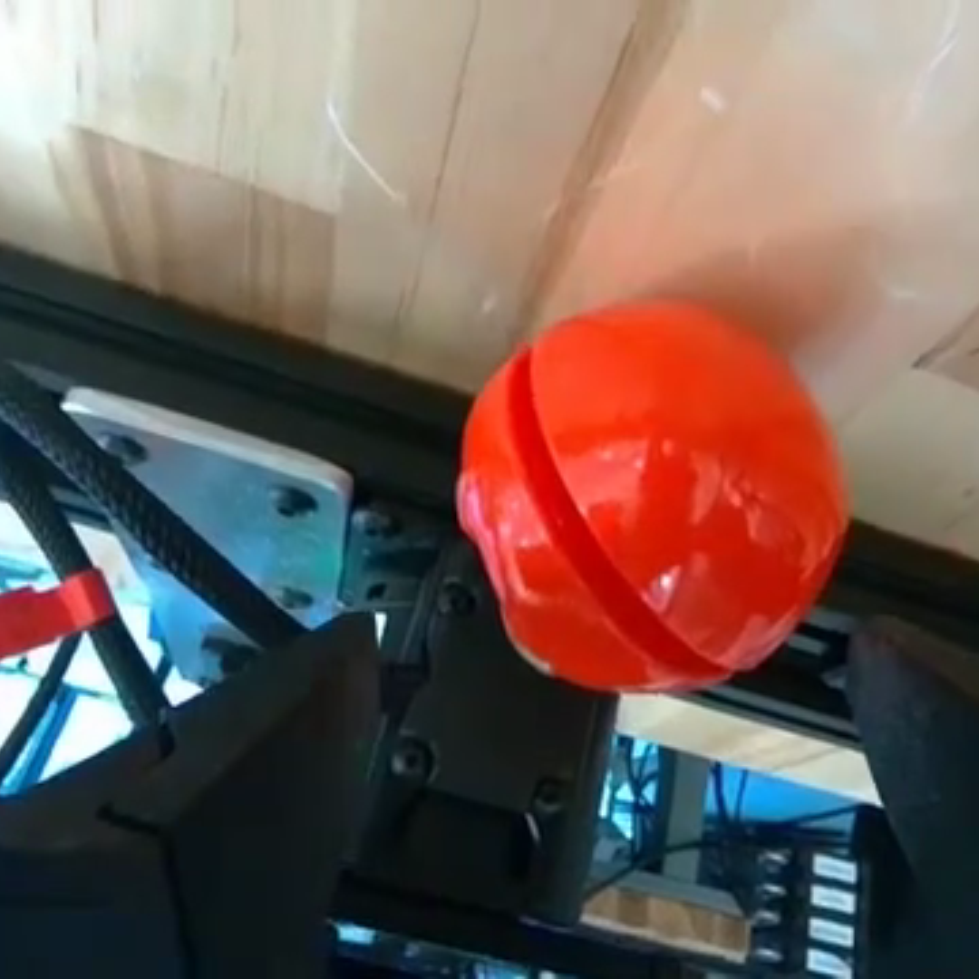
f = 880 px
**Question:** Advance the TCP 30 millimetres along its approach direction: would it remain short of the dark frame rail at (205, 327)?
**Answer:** Yes

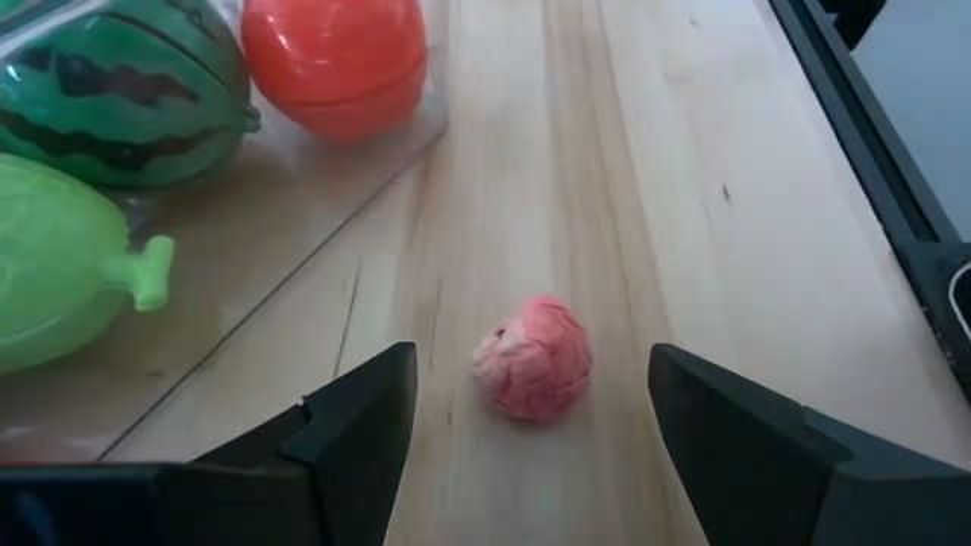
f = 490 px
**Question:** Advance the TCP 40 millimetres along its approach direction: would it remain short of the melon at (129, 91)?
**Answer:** No

